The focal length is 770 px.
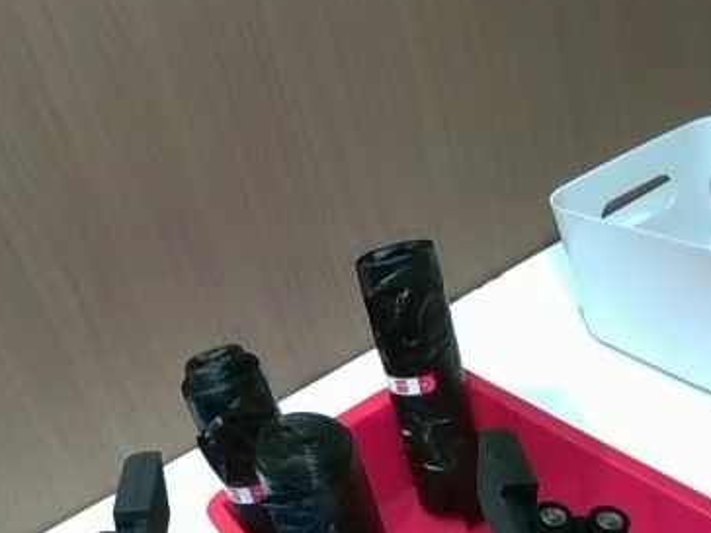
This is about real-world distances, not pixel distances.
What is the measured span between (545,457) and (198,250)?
0.281 m

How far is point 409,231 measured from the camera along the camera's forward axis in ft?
2.177

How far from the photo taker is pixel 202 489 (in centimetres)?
55.8

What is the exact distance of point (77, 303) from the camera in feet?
1.730

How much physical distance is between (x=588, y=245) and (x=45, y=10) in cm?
39.6

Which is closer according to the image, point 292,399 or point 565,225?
point 565,225

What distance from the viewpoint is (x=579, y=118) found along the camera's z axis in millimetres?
732

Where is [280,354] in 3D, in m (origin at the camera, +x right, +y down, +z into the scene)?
(-0.062, 0.070, 0.627)

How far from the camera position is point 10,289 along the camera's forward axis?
1.646 feet

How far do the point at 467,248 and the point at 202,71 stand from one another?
295mm

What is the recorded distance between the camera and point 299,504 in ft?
0.963

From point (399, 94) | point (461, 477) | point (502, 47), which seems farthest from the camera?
point (502, 47)

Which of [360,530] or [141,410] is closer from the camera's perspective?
[360,530]

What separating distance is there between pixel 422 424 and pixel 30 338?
0.893 ft

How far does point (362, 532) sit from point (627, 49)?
592 mm

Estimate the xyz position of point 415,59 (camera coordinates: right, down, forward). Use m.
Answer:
(0.048, -0.169, 0.624)

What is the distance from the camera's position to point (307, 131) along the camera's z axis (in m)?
0.590

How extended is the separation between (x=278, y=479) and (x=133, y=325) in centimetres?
29.6

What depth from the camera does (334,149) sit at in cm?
60.6

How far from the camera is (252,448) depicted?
379mm

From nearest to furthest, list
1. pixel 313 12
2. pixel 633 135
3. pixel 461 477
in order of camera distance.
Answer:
pixel 461 477, pixel 313 12, pixel 633 135

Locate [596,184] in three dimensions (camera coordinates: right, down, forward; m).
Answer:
(0.180, -0.062, 0.592)

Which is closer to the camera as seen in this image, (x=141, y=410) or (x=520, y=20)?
(x=141, y=410)
